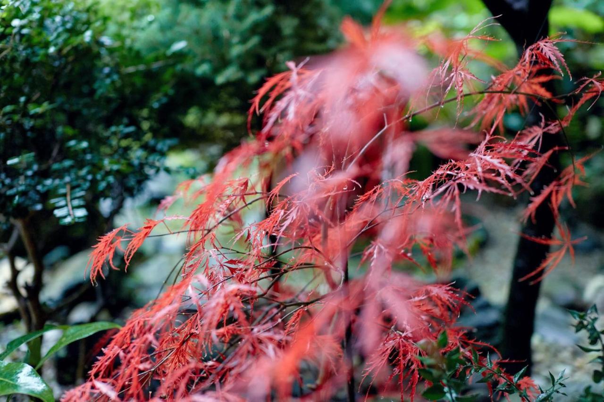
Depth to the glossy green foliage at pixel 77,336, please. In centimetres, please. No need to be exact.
83 centimetres

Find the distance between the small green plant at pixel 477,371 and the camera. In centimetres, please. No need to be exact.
69 centimetres

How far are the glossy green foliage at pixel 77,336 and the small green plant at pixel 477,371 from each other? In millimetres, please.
591 millimetres

